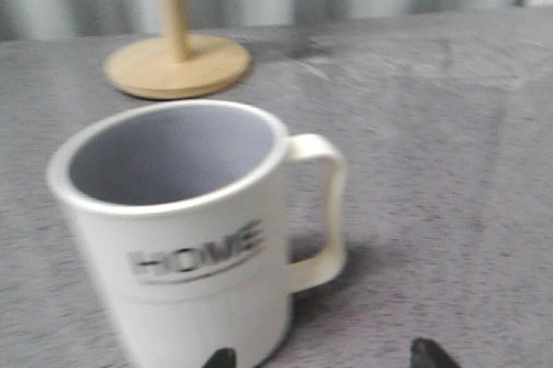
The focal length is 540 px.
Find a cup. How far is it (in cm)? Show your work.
Location: (167, 190)
Opposite edges: (94, 281), (344, 169)
Size in pixels = √((344 − 94)² + (281 − 169)²) = 274 px
Actual size ≈ 11.1 cm
Depth = focal length × actual size ÷ size in pixels = 540 × 11.1 ÷ 274 = 21.9 cm
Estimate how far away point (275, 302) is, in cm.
22.9
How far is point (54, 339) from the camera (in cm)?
25.8
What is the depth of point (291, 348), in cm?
24.8
